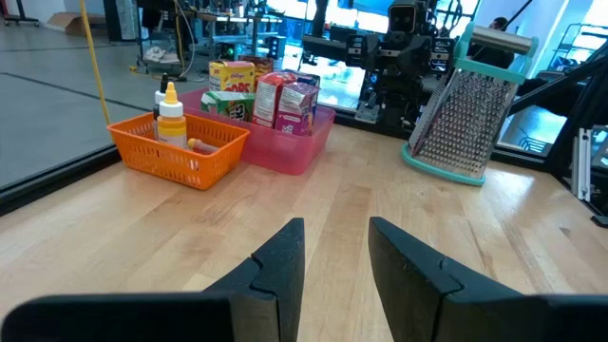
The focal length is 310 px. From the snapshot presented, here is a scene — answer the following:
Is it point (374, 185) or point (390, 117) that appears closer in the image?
point (374, 185)

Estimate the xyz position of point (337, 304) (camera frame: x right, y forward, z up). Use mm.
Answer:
(27, 269, -114)

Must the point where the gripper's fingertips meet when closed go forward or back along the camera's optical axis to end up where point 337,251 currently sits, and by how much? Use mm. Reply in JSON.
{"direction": "forward", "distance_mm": 221}

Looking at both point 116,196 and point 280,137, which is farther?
point 280,137

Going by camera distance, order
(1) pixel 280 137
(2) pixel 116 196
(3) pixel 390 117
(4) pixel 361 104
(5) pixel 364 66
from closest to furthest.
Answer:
(2) pixel 116 196 → (1) pixel 280 137 → (5) pixel 364 66 → (3) pixel 390 117 → (4) pixel 361 104

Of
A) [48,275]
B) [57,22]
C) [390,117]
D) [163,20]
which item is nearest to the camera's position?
[48,275]

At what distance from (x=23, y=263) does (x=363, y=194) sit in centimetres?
37.4

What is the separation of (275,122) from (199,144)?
121 millimetres

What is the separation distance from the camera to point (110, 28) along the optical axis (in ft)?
14.131

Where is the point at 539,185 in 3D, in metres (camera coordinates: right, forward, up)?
(0.435, 0.569, -0.022)

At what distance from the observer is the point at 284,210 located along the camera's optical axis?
38.1 centimetres

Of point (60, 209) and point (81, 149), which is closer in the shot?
point (60, 209)

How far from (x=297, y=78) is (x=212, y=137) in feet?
0.566

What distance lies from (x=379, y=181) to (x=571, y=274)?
0.836 feet

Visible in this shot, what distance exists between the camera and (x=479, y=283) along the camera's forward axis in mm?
61

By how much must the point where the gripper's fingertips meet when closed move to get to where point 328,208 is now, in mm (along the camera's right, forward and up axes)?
(18, 288, -25)

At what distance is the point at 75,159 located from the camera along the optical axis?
0.386 m

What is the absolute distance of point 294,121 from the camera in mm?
471

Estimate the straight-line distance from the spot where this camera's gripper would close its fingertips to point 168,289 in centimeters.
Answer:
20.8

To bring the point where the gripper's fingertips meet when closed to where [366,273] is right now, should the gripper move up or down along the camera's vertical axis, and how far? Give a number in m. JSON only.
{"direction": "down", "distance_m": 0.080}

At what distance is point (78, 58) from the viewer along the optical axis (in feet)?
13.201

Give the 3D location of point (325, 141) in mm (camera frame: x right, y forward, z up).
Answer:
(36, 582, 62)

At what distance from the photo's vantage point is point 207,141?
0.479 meters

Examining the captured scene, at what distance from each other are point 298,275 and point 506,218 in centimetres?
46.2

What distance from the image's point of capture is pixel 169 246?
0.299 meters

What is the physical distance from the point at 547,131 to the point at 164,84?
2.804 ft

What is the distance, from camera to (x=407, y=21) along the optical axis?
52.3 centimetres
